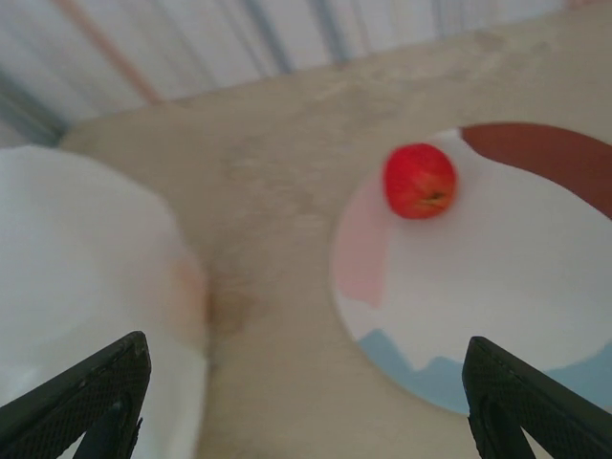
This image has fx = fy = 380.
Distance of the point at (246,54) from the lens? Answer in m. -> 0.531 metres from the camera.
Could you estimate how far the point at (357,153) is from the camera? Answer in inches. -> 16.2 inches or so.
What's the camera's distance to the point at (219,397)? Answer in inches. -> Looks like 13.2 inches.
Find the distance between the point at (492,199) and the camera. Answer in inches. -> I'd say 12.5 inches.
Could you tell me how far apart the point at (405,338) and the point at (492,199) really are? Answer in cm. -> Roughly 14.0 centimetres.
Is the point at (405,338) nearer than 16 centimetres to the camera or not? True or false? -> False.
